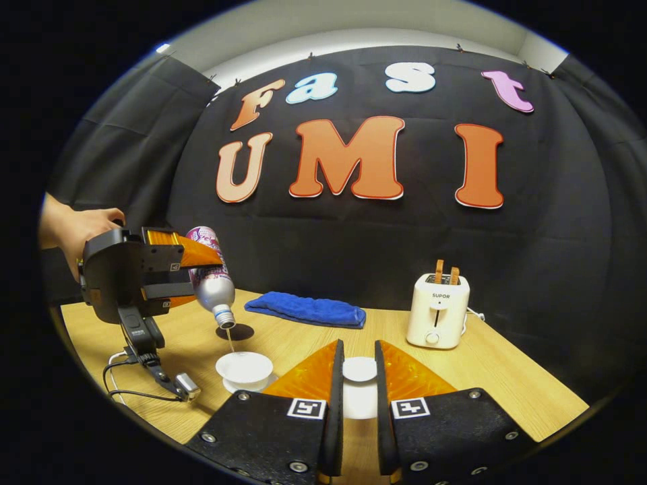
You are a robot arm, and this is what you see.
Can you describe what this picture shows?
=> A hand-held gripper tips a bottle over a white bowl on a wooden table, with a toaster, a blue cloth and another gripper in view, in front of a black backdrop with colourful letters.
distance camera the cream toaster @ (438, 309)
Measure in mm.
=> 348 mm.
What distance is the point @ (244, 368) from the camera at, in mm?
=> 226 mm.
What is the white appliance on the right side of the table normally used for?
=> It is used for toasting slices of bread.
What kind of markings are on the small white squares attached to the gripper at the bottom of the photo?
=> Black blocky marker patterns
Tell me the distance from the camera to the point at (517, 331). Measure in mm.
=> 400 mm.
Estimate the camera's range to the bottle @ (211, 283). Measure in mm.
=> 277 mm.
